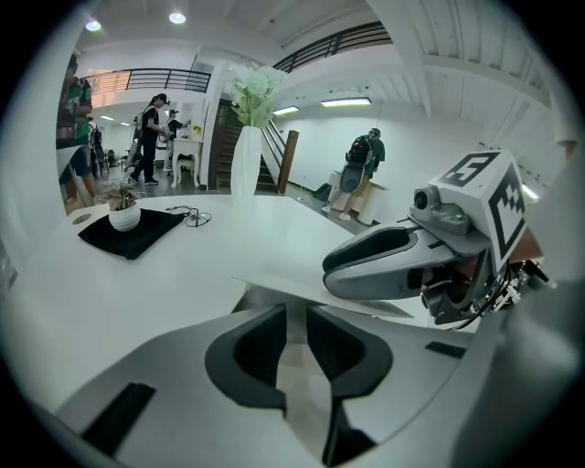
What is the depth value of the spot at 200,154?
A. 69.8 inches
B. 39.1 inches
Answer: A
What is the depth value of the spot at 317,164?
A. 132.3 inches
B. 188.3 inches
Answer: A
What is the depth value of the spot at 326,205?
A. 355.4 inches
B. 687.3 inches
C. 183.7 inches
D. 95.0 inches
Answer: D
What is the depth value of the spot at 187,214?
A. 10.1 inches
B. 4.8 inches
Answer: A
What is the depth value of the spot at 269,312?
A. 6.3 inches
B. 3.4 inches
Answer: B
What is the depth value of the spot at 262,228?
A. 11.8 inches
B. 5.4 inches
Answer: A
